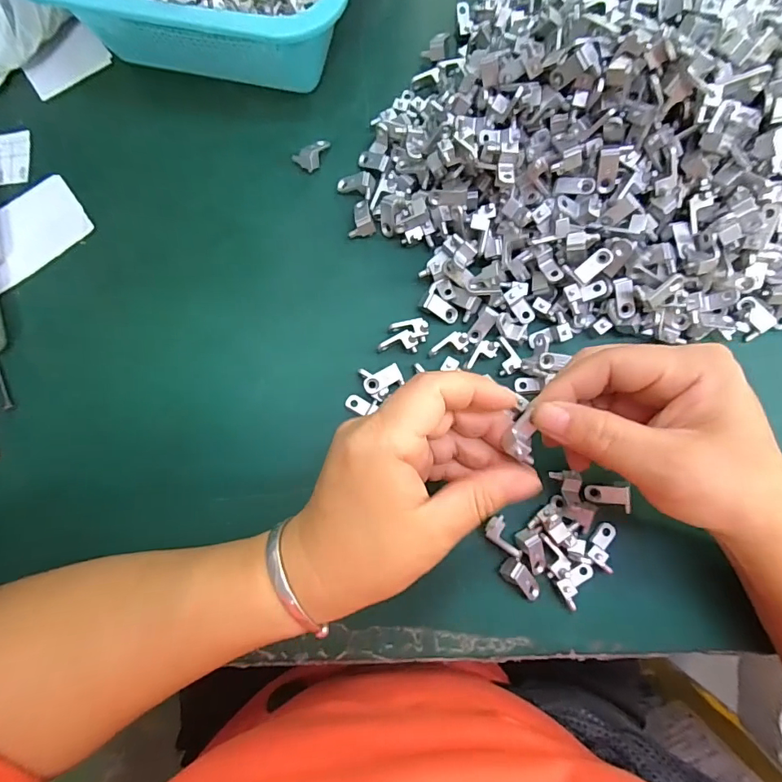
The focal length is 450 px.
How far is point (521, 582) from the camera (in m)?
0.24
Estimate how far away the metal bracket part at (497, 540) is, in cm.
24.9
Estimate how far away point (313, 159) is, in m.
0.29
